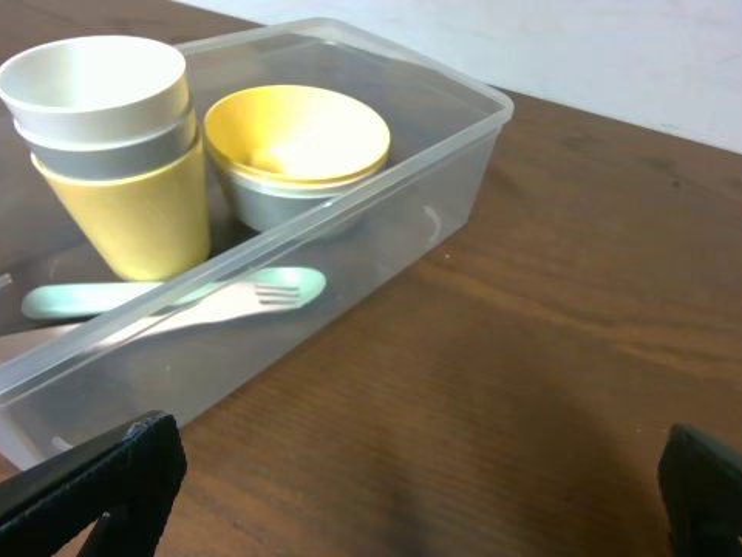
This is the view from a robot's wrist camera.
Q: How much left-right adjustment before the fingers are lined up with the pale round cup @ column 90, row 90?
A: 15.0 centimetres to the left
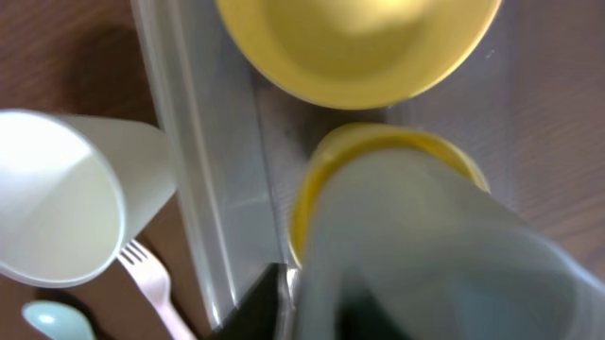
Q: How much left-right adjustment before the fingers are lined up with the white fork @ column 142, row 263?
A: 11.6 centimetres to the left
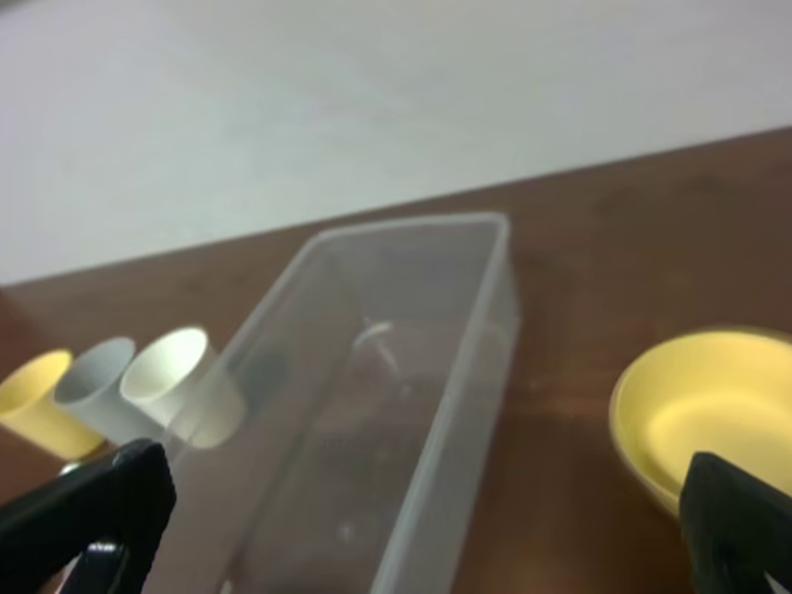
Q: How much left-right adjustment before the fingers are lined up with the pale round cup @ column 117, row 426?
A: 25.5 centimetres to the left
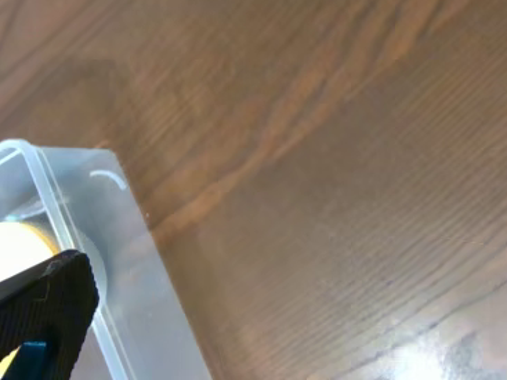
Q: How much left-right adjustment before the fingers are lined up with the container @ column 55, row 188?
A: 16.9 centimetres to the left
